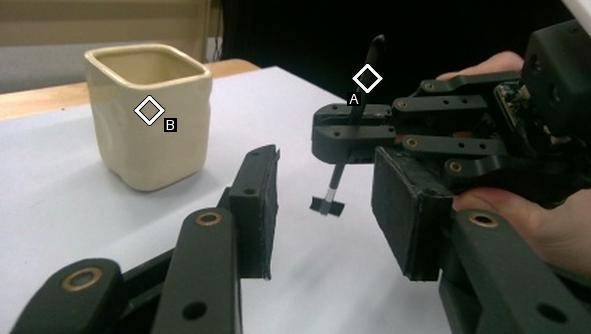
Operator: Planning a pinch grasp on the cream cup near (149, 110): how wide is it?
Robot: Around 9.8 centimetres, I'd say.
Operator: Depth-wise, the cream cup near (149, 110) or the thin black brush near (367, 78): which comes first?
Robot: the thin black brush
